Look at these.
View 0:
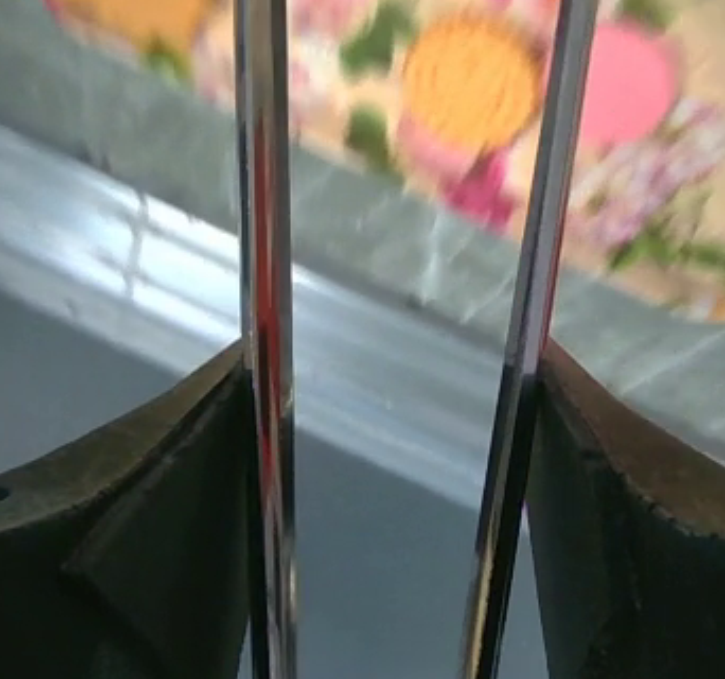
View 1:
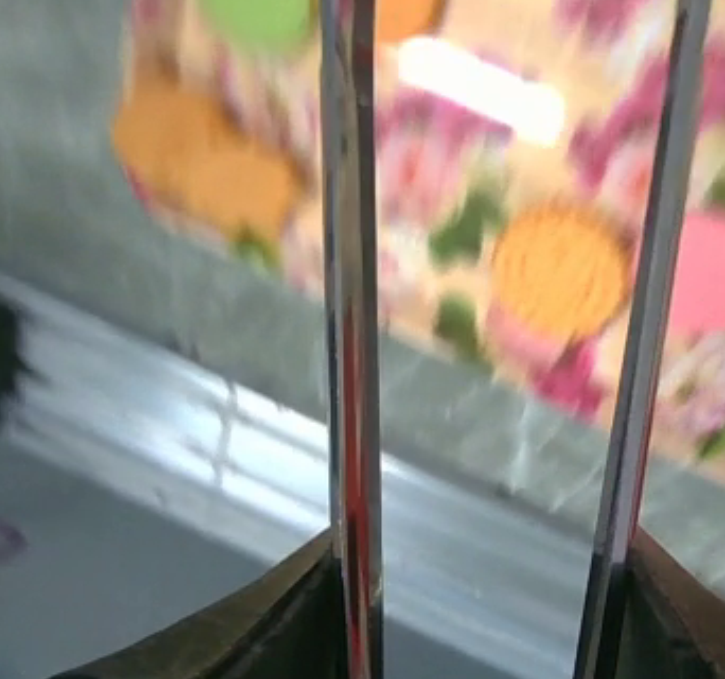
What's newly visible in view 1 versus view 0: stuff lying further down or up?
up

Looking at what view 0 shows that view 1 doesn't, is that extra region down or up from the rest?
down

